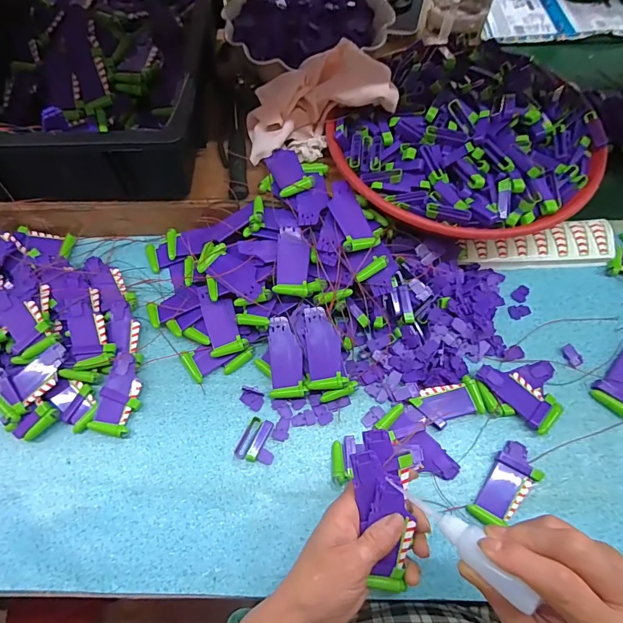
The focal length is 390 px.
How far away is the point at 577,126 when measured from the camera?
0.506 metres

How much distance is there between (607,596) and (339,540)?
0.159 meters

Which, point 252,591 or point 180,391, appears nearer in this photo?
point 252,591

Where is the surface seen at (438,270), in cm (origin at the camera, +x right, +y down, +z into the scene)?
(14.1, -4.2, 46.2)

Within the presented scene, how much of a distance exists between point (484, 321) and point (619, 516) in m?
0.231

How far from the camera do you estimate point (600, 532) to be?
0.374 metres

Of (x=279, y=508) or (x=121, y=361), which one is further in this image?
(x=121, y=361)

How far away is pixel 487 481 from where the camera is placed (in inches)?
15.38

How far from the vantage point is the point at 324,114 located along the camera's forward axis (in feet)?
1.696

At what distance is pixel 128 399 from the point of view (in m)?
0.403

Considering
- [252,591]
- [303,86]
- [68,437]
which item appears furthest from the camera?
[303,86]

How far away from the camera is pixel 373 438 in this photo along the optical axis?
30.7cm

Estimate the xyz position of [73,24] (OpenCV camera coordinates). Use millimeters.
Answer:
(-318, -372, 547)

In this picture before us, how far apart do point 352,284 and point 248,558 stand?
29.9 centimetres

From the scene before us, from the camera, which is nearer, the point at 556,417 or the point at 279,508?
the point at 279,508

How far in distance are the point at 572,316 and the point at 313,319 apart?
0.314 m

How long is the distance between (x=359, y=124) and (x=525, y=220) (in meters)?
0.219

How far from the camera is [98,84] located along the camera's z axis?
0.518 metres

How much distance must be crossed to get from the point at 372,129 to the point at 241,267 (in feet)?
0.745

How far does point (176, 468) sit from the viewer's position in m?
0.383

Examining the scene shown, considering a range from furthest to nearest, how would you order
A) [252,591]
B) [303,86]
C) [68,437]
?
1. [303,86]
2. [68,437]
3. [252,591]

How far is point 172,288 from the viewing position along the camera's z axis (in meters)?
0.486

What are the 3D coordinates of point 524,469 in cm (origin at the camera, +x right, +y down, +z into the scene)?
(21.3, 16.3, 39.0)
